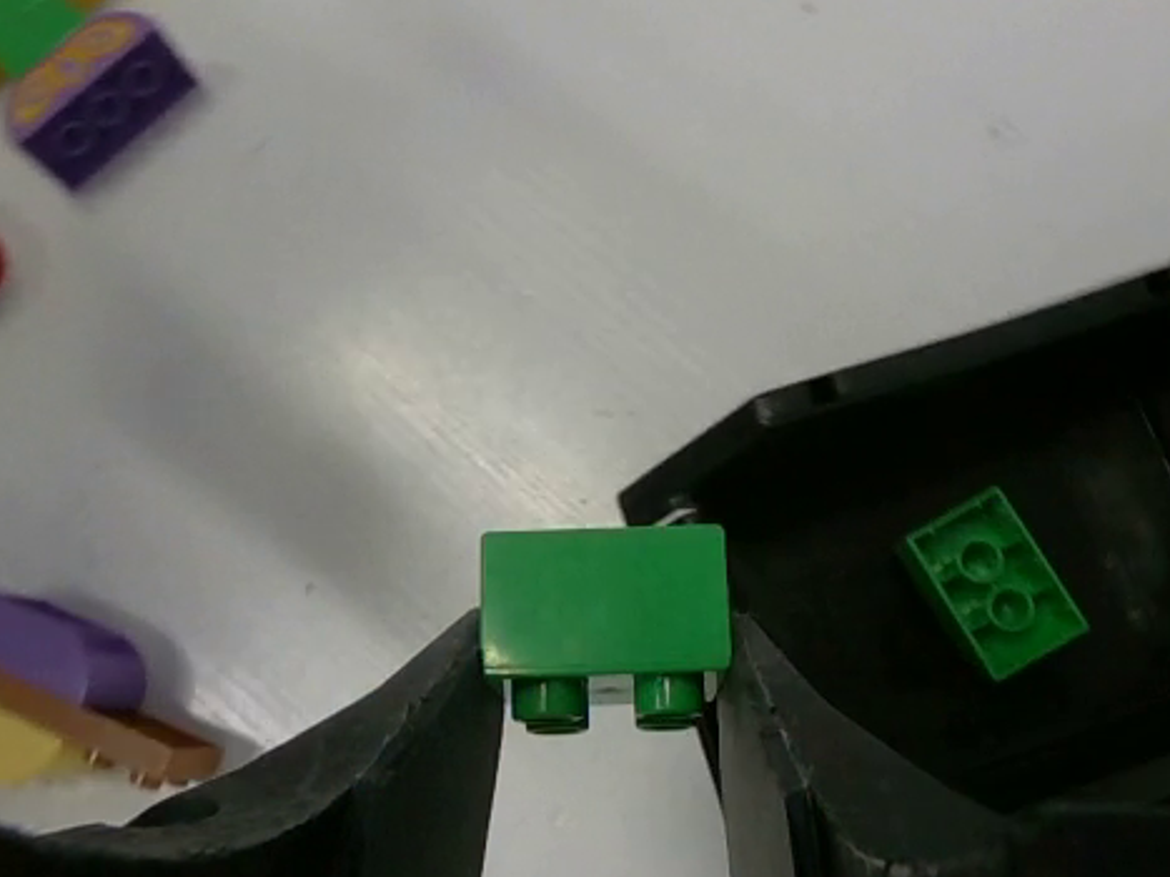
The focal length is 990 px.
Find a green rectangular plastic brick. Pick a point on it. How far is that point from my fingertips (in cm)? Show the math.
Where the fingertips would meet: pixel (610, 636), depth: about 14.9 cm
Green rectangular plastic brick: pixel (605, 602), depth: about 12.6 cm
Forward = object depth - fingertip depth = 12.6 - 14.9 = -2.3 cm
Right of the fingertips: about 0.0 cm
Down from the fingertips: about -0.7 cm
Distance = sqrt(forward^2 + right^2 + down^2) = sqrt((-2.3)^2 + 0.0^2 + (-0.7)^2) = 2.4 cm
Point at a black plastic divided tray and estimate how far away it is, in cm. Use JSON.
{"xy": [1003, 344], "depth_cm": 24.0}
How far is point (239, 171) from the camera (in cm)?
35.0
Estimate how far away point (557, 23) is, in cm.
35.6
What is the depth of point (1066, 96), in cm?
33.9
